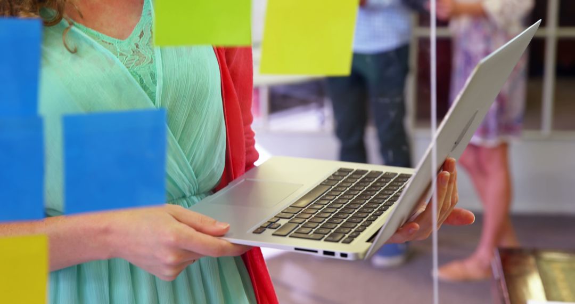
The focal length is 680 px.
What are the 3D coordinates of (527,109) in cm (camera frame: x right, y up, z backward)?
(92, 16, -261)

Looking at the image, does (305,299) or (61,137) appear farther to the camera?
(305,299)

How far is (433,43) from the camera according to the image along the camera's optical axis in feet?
2.10

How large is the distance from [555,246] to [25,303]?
2.14m

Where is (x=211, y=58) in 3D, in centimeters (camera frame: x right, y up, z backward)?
(-8, 9, -68)

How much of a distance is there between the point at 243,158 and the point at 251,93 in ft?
0.26

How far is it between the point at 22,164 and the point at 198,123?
9.3 inches

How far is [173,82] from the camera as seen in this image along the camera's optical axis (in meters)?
0.64

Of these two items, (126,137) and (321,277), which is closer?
(126,137)

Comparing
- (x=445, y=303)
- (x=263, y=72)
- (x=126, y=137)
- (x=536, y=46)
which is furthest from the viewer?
(x=536, y=46)

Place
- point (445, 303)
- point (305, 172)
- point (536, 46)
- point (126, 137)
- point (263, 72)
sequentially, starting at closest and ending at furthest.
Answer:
point (126, 137), point (263, 72), point (305, 172), point (445, 303), point (536, 46)

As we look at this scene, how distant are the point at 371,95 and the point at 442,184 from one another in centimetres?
142

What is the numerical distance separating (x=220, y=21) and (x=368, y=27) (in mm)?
1477

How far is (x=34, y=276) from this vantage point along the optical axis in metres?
0.47

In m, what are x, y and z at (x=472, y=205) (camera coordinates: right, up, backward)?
(0.72, -0.21, -2.64)

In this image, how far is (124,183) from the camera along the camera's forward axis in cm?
48

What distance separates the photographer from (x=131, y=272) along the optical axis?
68 cm

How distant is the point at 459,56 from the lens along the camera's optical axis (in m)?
2.04

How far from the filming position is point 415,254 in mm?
2326

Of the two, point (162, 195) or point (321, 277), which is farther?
point (321, 277)

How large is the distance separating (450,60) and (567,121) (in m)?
0.51

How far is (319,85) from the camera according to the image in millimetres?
2691

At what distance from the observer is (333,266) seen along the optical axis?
7.25ft
